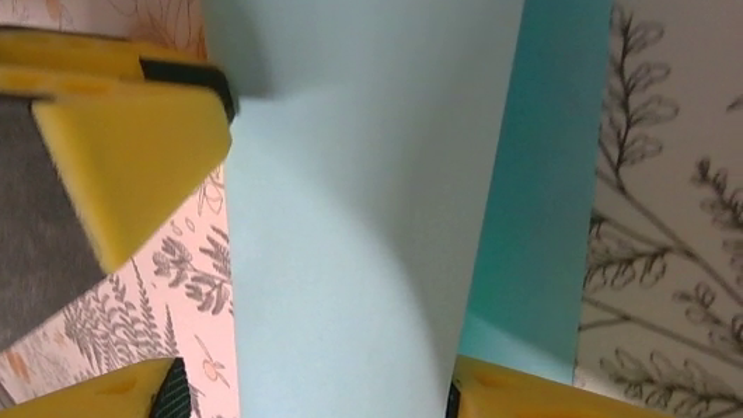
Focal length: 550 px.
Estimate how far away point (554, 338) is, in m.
0.096
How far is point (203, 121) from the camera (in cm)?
11.7
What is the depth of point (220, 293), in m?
0.180
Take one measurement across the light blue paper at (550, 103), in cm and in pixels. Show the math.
Actual size ≈ 1.4 cm
Opposite edges: (507, 98), (599, 110)
Size in pixels = √((599 - 507)² + (110 - 98)²) = 93 px
